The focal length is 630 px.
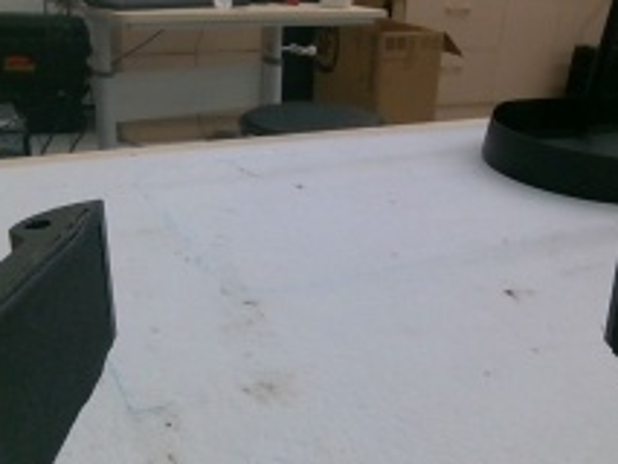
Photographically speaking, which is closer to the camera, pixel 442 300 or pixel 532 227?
pixel 442 300

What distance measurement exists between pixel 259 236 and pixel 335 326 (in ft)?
0.317

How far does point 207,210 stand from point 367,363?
0.559 ft

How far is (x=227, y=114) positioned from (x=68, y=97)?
53.6cm

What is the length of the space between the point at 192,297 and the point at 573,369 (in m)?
0.154

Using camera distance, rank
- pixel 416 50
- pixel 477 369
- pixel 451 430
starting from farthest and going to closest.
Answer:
pixel 416 50
pixel 477 369
pixel 451 430

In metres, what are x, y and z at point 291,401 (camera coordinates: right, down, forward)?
(-0.006, 0.056, 0.211)

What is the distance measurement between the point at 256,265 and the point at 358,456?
0.437 feet

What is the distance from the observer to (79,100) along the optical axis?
2.064 metres

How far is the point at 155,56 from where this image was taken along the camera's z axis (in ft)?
6.217

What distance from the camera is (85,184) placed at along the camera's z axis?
0.403m

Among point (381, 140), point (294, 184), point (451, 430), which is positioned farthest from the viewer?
point (381, 140)

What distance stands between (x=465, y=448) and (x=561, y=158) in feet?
0.908

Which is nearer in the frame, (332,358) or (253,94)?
(332,358)

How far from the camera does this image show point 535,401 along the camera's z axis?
0.722 feet

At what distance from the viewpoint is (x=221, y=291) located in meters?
0.279

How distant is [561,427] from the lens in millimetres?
208

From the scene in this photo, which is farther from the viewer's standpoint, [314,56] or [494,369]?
[314,56]

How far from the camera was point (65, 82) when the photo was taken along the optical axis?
2033mm

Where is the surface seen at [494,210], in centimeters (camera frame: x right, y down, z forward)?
(11.8, -1.4, 40.3)

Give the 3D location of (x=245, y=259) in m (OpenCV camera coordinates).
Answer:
(-0.032, 0.013, 0.312)

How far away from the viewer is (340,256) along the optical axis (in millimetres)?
322

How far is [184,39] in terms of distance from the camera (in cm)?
191.5
